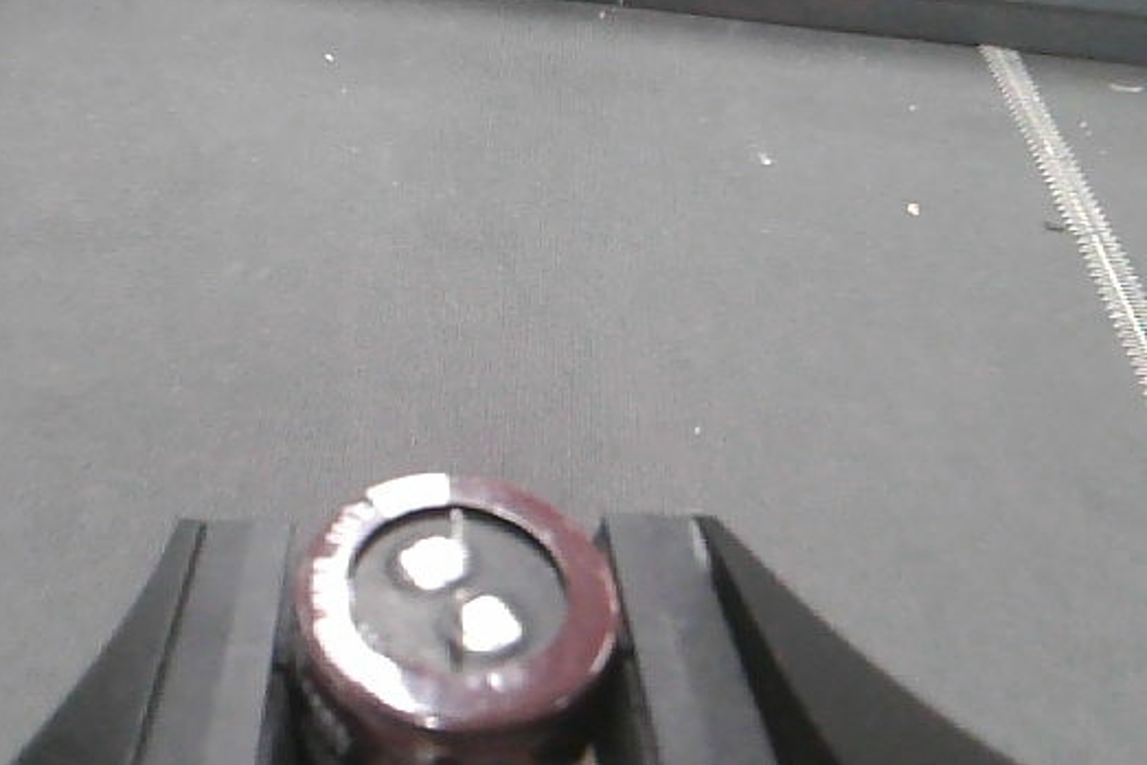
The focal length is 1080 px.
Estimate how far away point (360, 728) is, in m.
0.089
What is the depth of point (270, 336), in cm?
57.8
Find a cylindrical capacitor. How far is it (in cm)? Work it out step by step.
Position in the image: (457, 608)
Edges: (299, 669), (604, 669)
Size in the image = 604 - 299 = 305 px
Real size ~ 2.5 cm
Distance from the camera = focal length * real size / size in the image = 1080 * 2.5 / 305 = 8.9 cm
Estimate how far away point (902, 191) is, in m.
0.709
